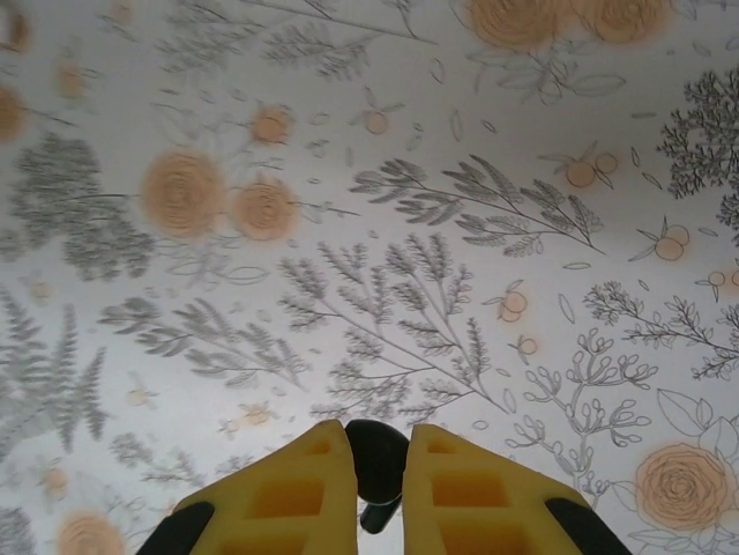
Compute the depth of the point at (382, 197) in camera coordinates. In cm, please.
20.1

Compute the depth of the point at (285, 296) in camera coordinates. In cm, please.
21.1

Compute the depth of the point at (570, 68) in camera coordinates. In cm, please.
18.5

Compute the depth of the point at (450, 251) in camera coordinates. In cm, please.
19.9

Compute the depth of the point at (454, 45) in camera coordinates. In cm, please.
19.1

